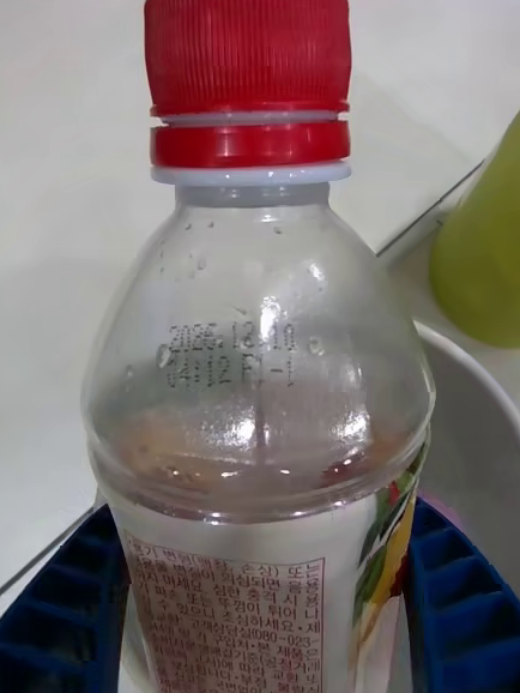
Operator: Tell me the distance from the camera to pixel (x=463, y=115). Measure in cm. Reply in plain English.
Robot: From the look of it, pixel (x=463, y=115) is 49.1 cm from the camera.
Operator: Give the depth of pixel (x=357, y=64) relative to the camera. Measure in cm. Reply in plain English.
Robot: Pixel (x=357, y=64) is at a depth of 50.3 cm.
Operator: What's the range from the camera to pixel (x=416, y=26)? Measure in cm. Reply in plain English.
Robot: The photo places pixel (x=416, y=26) at a depth of 51.0 cm.
Operator: Give the depth of pixel (x=384, y=208) relative to the camera. Measure in cm. Reply in plain English.
Robot: Pixel (x=384, y=208) sits 47.5 cm from the camera.
Operator: Has pixel (x=519, y=391) got more than 30 cm of space between it and the camera?
Robot: Yes
Operator: Pixel (x=419, y=239) — depth? Measure in cm. Reply in plain English.
Robot: The camera sees pixel (x=419, y=239) at a depth of 47.1 cm.
Operator: Estimate the camera's range to pixel (x=11, y=120). Measure in cm. Reply in plain English.
Robot: The distance from the camera to pixel (x=11, y=120) comes out to 49.9 cm.
